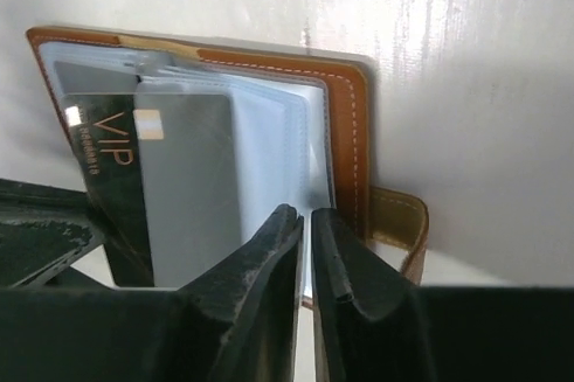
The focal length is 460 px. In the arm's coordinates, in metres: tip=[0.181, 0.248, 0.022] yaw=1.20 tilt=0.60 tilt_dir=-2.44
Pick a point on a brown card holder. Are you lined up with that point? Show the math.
Brown card holder: at (382, 215)
Going straight down, the gripper lands at: (307, 212)
Gap right in the picture ≈ 0.023 m
Gap up in the picture ≈ 0.005 m
Picture right, in the arm's axes = (cos(yaw), sin(yaw)) = (cos(1.20), sin(1.20)) = (0.362, 0.932)
Picture up, in the arm's axes = (-sin(yaw), cos(yaw)) = (-0.932, 0.362)
Move = gap right × picture right + gap up × picture up = 0.023 × (0.362, 0.932) + 0.005 × (-0.932, 0.362) = (0.004, 0.023) m
Target = tip + move = (0.181, 0.248) + (0.004, 0.023) = (0.185, 0.271) m
Length of the move = √(0.004² + 0.023²) = 0.023 m
Lined up (within 0.02 m)? 0.023 ≥ 0.02, so no
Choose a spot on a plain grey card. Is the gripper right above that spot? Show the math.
Plain grey card: at (185, 130)
Going straight down, the gripper lands at: (307, 212)
Gap right in the picture ≈ -0.043 m
Gap up in the picture ≈ 0.021 m
Picture right, in the arm's axes = (cos(yaw), sin(yaw)) = (cos(1.20), sin(1.20)) = (0.362, 0.932)
Picture up, in the arm's axes = (-sin(yaw), cos(yaw)) = (-0.932, 0.362)
Move = gap right × picture right + gap up × picture up = -0.043 × (0.362, 0.932) + 0.021 × (-0.932, 0.362) = (-0.035, -0.032) m
Target = tip + move = (0.181, 0.248) + (-0.035, -0.032) = (0.146, 0.216) m
Length of the move = √((-0.035)² + (-0.032)²) = 0.047 m
Lined up (within 0.02 m)? 0.047 ≥ 0.02, so no
